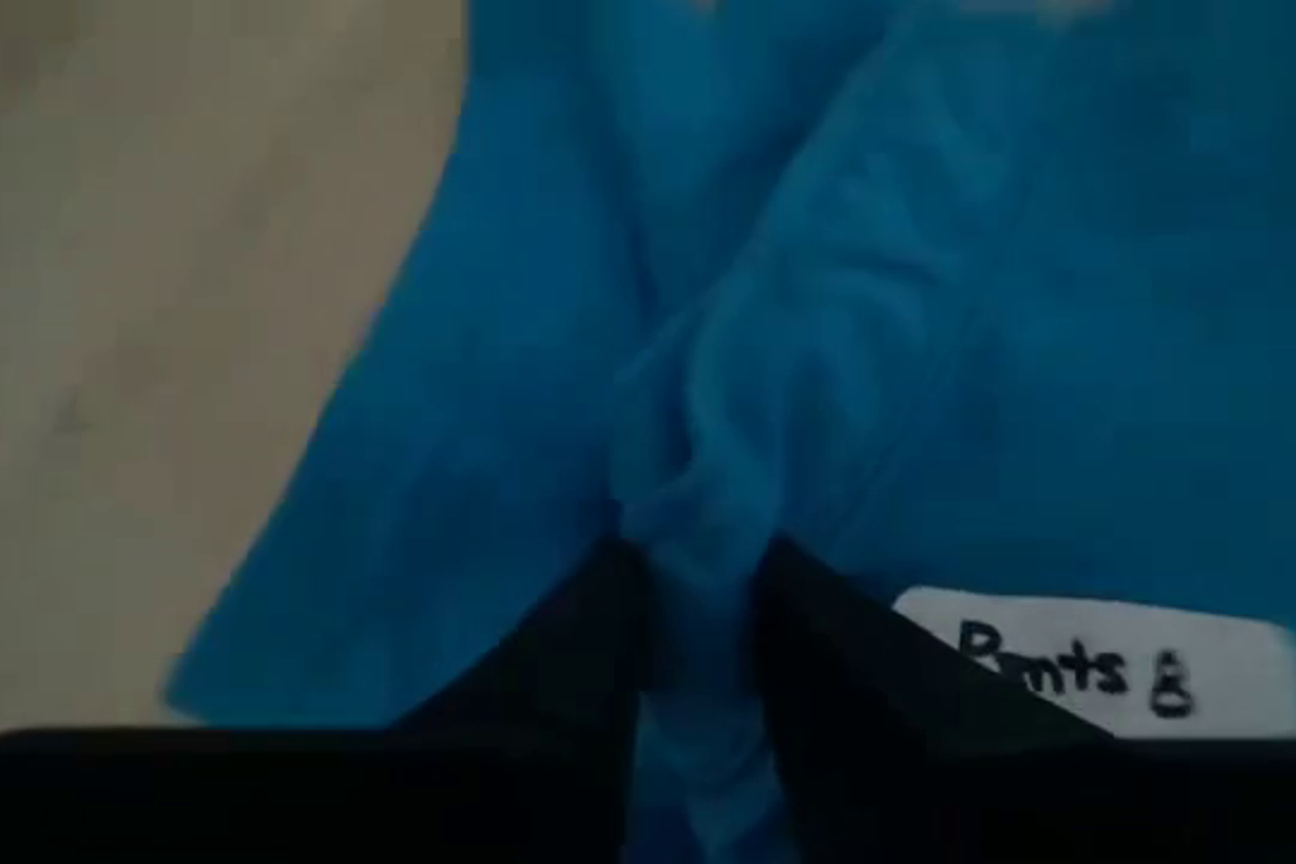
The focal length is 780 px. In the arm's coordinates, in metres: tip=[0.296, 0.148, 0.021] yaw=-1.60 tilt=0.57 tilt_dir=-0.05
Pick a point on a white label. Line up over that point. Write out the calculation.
White label: pixel (1167, 673)
Where the gripper would land: (697, 569)
Error right in the picture ≈ 0.065 m
Error up in the picture ≈ -0.014 m
Picture right, in the arm's axes = (cos(yaw), sin(yaw)) = (cos(-1.60), sin(-1.60)) = (-0.029, -1.000)
Picture up, in the arm's axes = (-sin(yaw), cos(yaw)) = (1.000, -0.029)
Move = error right * picture right + error up * picture up = 0.065 * (-0.029, -1.000) + (-0.014) * (1.000, -0.029) = (-0.016, -0.065) m
Target = tip + move = (0.296, 0.148) + (-0.016, -0.065) = (0.280, 0.083) m
Length of the move = sqrt((-0.016)^2 + (-0.065)^2) = 0.067 m
Lined up already (within 0.02 m)? 0.067 >= 0.02, so no
